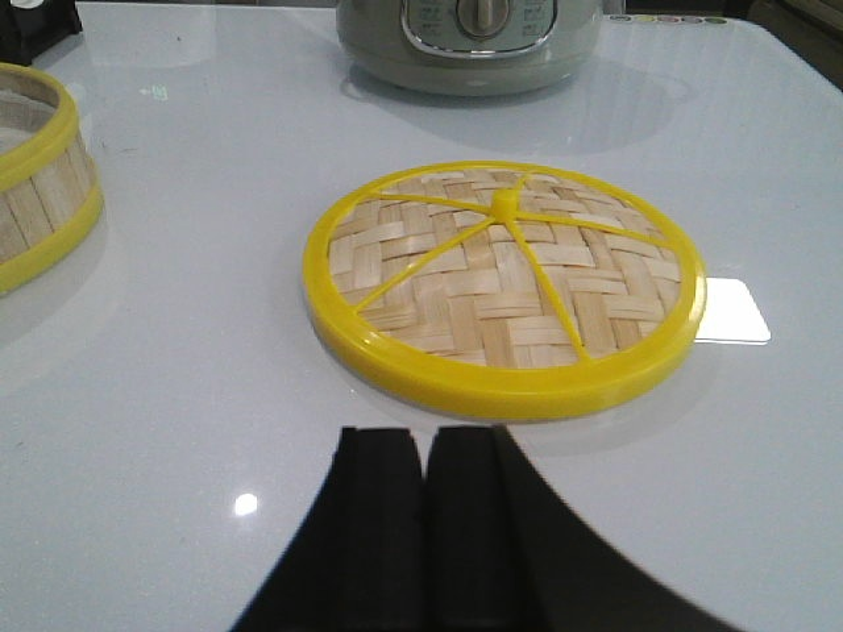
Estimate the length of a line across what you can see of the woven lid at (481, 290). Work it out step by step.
Actual size ≈ 20.7 cm
Opposite edges: (307, 290), (704, 290)
Size in pixels = 704 - 307 = 397 px
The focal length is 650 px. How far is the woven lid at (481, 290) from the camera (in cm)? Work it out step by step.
Depth = focal length × actual size / size in pixels = 650 × 20.7 / 397 = 33.9 cm
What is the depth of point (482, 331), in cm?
30.5
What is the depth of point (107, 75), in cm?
62.1
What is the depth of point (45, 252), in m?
0.38
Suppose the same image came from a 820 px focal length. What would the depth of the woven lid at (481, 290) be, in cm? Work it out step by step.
Depth = focal length × actual size / size in pixels = 820 × 20.7 / 397 = 42.8 cm
